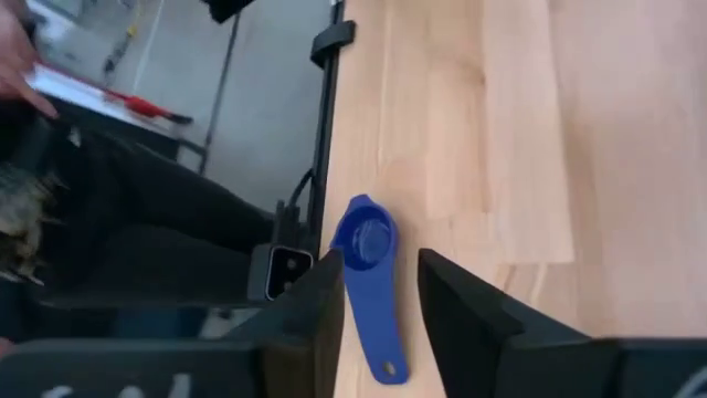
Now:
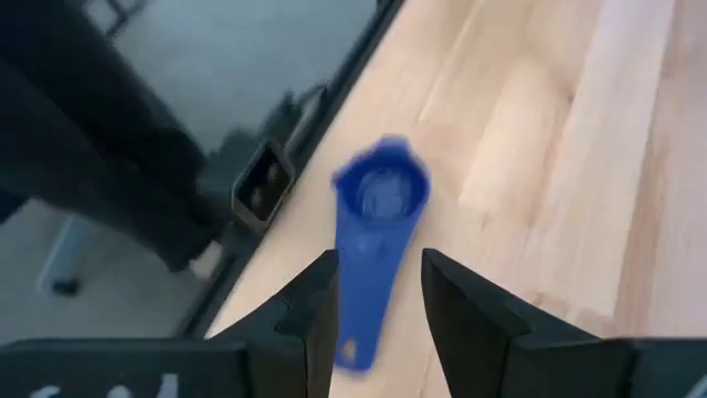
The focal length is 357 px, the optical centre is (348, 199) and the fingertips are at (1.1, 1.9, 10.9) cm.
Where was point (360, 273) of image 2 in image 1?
[370, 307]
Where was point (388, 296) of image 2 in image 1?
[396, 317]
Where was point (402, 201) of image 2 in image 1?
[383, 241]
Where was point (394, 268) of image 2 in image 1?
[393, 292]
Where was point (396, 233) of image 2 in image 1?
[385, 266]
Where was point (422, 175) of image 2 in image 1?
[386, 217]
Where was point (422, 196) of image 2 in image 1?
[391, 233]
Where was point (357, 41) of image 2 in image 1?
[319, 122]
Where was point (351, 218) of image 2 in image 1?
[351, 270]
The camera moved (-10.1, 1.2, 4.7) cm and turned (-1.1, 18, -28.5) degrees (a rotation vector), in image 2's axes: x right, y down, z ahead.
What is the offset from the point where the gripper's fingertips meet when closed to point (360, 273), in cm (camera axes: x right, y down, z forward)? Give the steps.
In image 1: (370, 307)
Lens distortion: small
With the camera's turn undone = (370, 307) rotated by (1.1, -18, 28.5) degrees = (204, 274)
Shift in x = 204 - 360 = -156 px
Pixels from centre = 204 - 348 = -144 px
Depth = (focal length * move right - pixels from centre * move ahead) / shift = (357 * (-10.1) - (-144) * 4.7) / (-156) = (-3605.7 - (-676.8)) / (-156) = -2928.9 / (-156) = 18.8 cm
Right of the camera = (x - centre x) * depth / focal length = (360 - 348) * 18.8 / 357 = 0.6 cm
Down from the camera = (y - centre y) * depth / focal length = (273 - 199) * 18.8 / 357 = 3.9 cm
Offset = (right, down, depth) - fingertips = (0.6, 3.9, 18.8) - (1.1, 1.9, 10.9) = (-0.5, 2.0, 7.9) cm
Between the fingers? no
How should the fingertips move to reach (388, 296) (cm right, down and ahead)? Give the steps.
In image 1: (396, 317)
Lens distortion: small
With the camera's turn undone = (396, 317) rotated by (1.1, -18, 28.5) degrees = (225, 294)
Shift in x = 225 - 388 = -163 px
Pixels from centre = 225 - 348 = -123 px
Depth = (focal length * move right - pixels from centre * move ahead) / shift = (357 * (-10.1) - (-123) * 4.7) / (-163) = (-3605.7 - (-578.1)) / (-163) = -3027.6 / (-163) = 18.6 cm
Right of the camera = (x - centre x) * depth / focal length = (388 - 348) * 18.6 / 357 = 2.1 cm
Down from the camera = (y - centre y) * depth / focal length = (296 - 199) * 18.6 / 357 = 5.1 cm
Offset = (right, down, depth) - fingertips = (2.1, 5.1, 18.6) - (1.1, 1.9, 10.9) = (1.0, 3.2, 7.7) cm
Between the fingers? no
